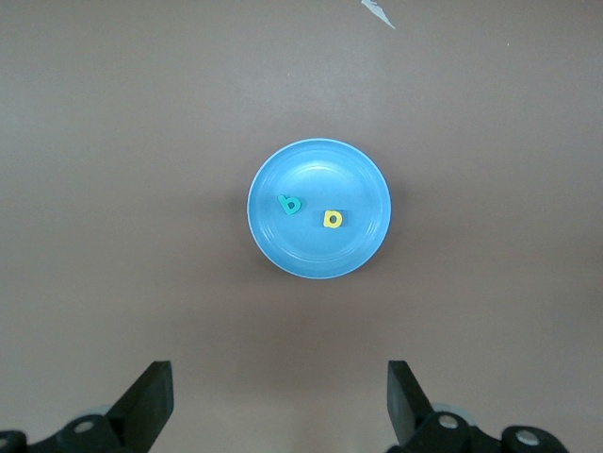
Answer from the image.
Prompt: depth from camera for the spot at x=443, y=300
(Unit: inches)
Response: Around 22.0 inches.

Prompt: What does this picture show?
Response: It shows a blue plate holding two small letter-shaped pieces, one green and one yellow, with black gripper fingers at the bottom of the view.

Prompt: Tell me whether the spot at x=288, y=386 is closer to the camera than the spot at x=140, y=147.
Response: no

Prompt: Check: the blue plate located at x=320, y=256 nearer than 9 inches to camera?
Response: no

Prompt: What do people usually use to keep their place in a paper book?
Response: A bookmark

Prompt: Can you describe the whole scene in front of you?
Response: A blue plate sits on a plain greyish-brown surface, with a green letter-shaped piece and a yellow letter-shaped piece on it. Two black gripper fingers reach in from the bottom corners, and there is a small pale mark near the top edge.

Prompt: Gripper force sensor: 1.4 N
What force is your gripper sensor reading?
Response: The gripper force sensor reads 1.4 N.

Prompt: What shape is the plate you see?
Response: The plate is round.

Prompt: How far into the scene is the spot at x=57, y=186, counting from the camera, in inches?
Response: 20.8 inches, roughly.

